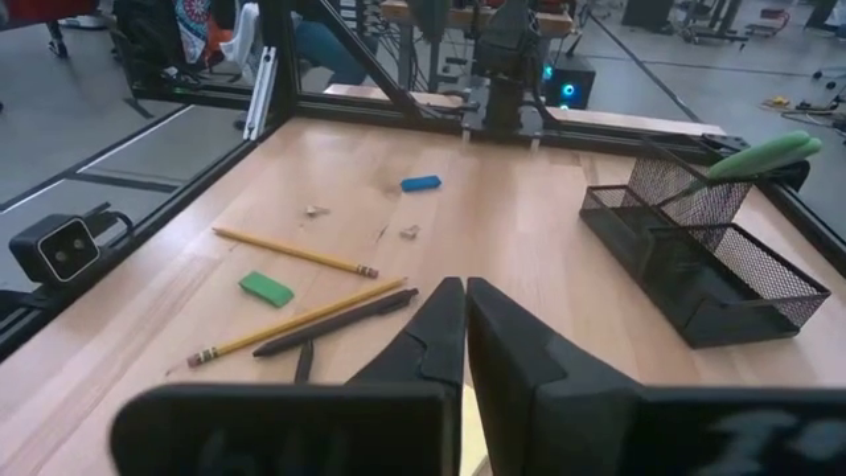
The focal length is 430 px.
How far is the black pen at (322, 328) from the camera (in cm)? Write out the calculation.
True size ≈ 14.1 cm
Edges: (253, 355), (416, 293)
Size in the image = sqrt((416 - 253)^2 + (355 - 293)^2) = 174 px
Distance from the camera = focal length * true size / size in the image = 430 * 14.1 / 174 = 34.8 cm
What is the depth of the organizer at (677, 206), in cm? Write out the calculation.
True size ≈ 21.2 cm
Edges: (636, 164), (782, 337)
Size in the image = sqrt((782 - 636)^2 + (337 - 164)^2) = 226 px
Distance from the camera = focal length * true size / size in the image = 430 * 21.2 / 226 = 40.3 cm
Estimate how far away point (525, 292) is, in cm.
39.8
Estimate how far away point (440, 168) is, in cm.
59.3
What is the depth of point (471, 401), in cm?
28.4
